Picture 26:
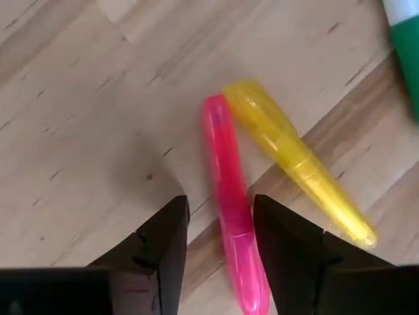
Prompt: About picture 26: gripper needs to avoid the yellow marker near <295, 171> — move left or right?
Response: Left.

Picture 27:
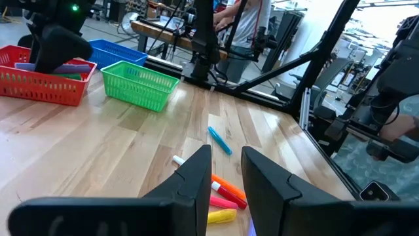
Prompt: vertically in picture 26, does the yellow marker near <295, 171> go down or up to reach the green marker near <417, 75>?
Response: Up.

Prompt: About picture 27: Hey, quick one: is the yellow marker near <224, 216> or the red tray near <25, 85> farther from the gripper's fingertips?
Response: The red tray.

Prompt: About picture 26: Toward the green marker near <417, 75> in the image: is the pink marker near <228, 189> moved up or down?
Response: Up.

